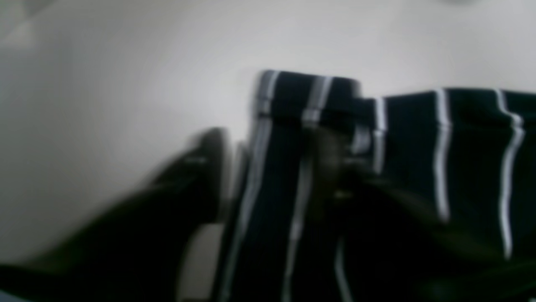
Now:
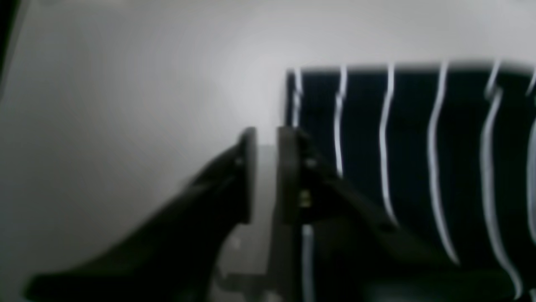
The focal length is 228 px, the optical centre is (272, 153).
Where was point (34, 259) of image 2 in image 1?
out of view
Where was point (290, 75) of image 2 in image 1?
moved
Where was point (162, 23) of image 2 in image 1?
[64, 53]
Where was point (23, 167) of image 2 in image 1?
out of view
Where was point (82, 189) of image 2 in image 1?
out of view
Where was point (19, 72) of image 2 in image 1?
out of view
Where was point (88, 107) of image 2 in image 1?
out of view
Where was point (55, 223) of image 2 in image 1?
out of view
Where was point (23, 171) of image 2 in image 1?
out of view
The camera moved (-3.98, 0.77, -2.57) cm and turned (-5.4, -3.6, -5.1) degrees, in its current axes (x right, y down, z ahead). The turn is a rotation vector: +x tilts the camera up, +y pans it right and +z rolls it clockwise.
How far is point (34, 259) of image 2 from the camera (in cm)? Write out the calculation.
In image 1: out of view, so can't triangulate
Depth ≈ 21.4 cm
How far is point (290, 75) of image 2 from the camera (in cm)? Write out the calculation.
In image 1: it moved, so can't triangulate
Depth ≈ 15.2 cm
